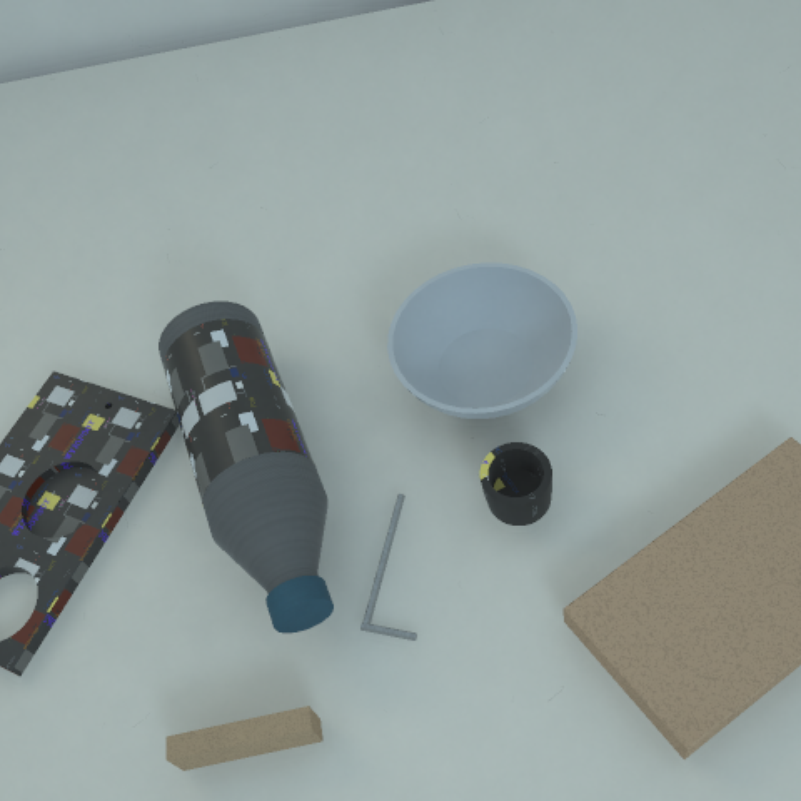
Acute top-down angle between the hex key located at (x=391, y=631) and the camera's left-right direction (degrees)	76
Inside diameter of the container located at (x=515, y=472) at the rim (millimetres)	28
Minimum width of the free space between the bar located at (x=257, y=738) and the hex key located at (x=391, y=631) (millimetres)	46
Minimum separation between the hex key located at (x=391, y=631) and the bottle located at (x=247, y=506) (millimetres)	20
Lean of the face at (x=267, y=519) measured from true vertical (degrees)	64
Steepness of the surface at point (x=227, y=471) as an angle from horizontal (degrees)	18
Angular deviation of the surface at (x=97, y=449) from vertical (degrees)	90
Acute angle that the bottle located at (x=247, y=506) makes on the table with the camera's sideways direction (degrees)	69
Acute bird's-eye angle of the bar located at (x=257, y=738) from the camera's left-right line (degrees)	10
